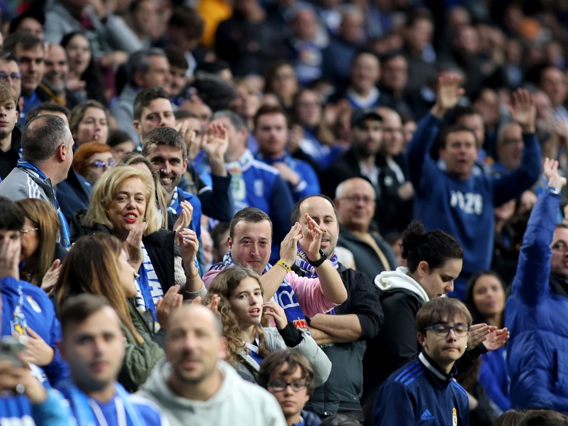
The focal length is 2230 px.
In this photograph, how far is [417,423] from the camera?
11.6 metres

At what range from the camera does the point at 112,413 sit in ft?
27.7

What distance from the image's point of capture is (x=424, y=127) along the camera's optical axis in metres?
18.8

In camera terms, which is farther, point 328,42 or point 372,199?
point 328,42

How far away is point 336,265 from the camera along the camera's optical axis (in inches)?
551

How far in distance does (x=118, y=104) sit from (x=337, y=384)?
7144 millimetres

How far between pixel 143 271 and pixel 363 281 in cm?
178

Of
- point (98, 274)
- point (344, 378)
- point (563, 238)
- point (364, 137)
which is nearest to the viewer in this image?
point (98, 274)

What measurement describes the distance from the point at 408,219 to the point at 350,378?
736cm

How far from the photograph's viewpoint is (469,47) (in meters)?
31.4

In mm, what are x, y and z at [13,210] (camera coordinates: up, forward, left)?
(11, 10219, 1242)

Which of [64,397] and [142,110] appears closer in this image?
[64,397]

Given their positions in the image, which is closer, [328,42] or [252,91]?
[252,91]

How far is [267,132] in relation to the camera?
19.8m

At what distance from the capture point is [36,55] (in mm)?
17083

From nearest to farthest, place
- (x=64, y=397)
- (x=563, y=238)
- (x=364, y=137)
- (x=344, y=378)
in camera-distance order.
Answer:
(x=64, y=397) < (x=344, y=378) < (x=563, y=238) < (x=364, y=137)

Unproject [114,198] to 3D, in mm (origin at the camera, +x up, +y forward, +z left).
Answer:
(80, 12302, 938)

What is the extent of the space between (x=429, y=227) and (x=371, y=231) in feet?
2.72

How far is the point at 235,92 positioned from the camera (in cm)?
2095

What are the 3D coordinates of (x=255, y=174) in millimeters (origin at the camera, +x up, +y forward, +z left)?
(312, 18331, 234)

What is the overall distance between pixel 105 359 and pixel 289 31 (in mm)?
21080

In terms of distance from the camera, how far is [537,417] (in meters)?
11.4

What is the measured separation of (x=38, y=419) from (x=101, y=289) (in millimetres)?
2289
